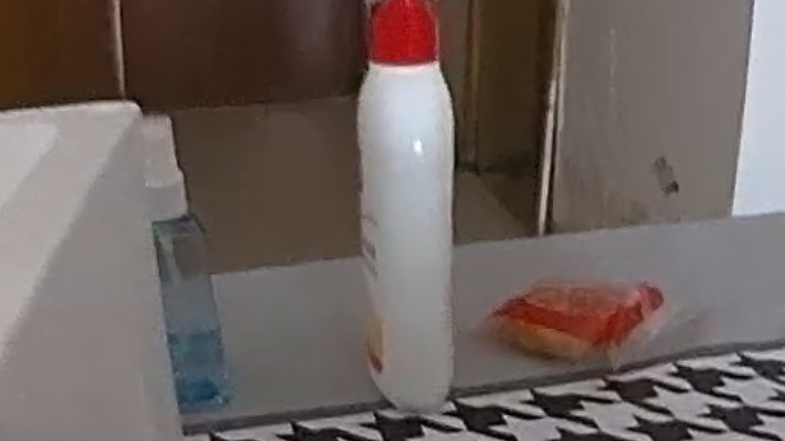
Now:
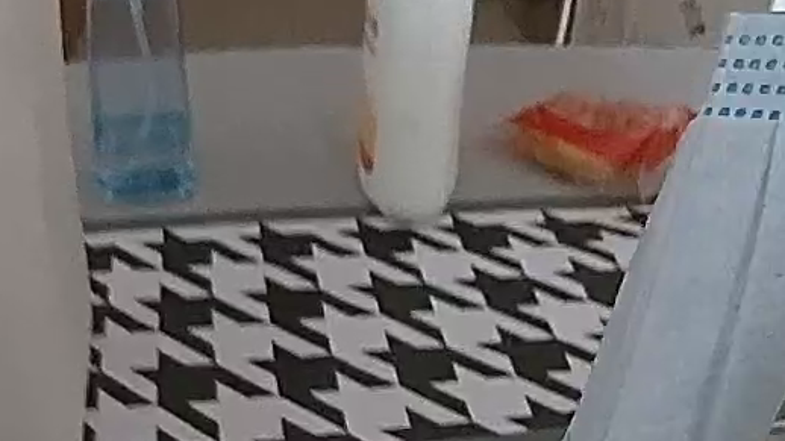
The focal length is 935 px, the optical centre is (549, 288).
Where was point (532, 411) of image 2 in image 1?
out of view
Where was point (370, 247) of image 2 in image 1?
[387, 435]
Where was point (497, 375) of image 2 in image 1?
out of view
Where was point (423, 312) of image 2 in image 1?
out of view
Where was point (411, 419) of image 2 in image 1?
out of view
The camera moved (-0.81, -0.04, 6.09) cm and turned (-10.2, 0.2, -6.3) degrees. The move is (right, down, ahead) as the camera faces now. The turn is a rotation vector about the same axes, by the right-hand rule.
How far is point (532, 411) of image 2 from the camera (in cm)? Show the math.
Match in image 1: out of view, so can't triangulate
Estimated depth ≈ 27.3 cm
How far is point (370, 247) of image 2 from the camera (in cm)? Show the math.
Match in image 1: (387, 435)
Lens distortion: small
Corrected for the turn = (387, 435) rotated by (10.2, -0.2, 6.3) degrees = (379, 249)
Shift in x = 379 − 370 = 9 px, too small to triangulate
Estimated depth ≈ 33.0 cm
